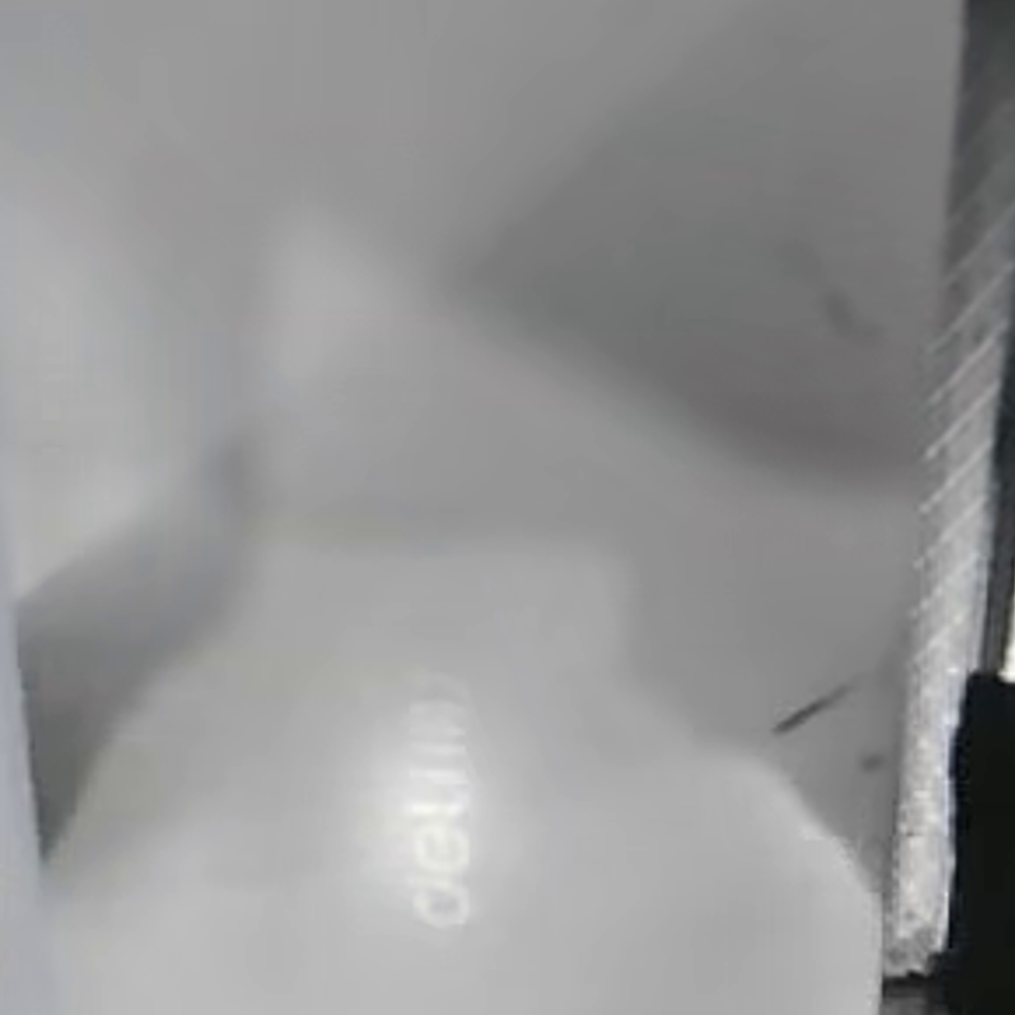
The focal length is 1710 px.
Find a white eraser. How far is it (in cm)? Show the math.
Location: (467, 540)
Edges: (15, 542), (918, 542)
Span in the image = 918 - 15 = 903 px
True span: about 5.9 cm
Depth = focal length * true span / span in the image = 1710 * 5.9 / 903 = 11.2 cm
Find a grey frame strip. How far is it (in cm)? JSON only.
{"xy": [978, 397], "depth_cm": 13.5}
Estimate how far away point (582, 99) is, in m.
0.10
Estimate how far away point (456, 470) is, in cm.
10.9
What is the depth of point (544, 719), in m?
0.11
